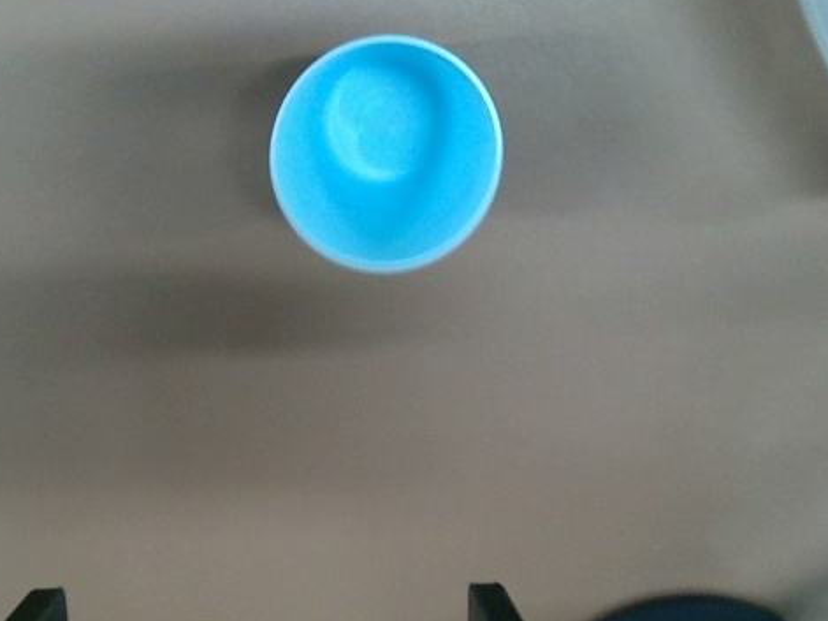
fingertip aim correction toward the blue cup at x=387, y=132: right 4cm; up 14cm
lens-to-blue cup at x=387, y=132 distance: 29cm
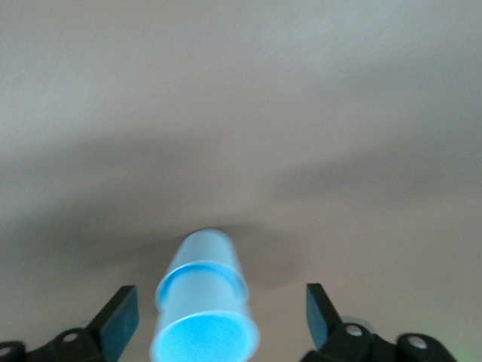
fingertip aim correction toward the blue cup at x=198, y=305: left 2cm; down 3cm
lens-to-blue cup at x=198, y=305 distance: 20cm
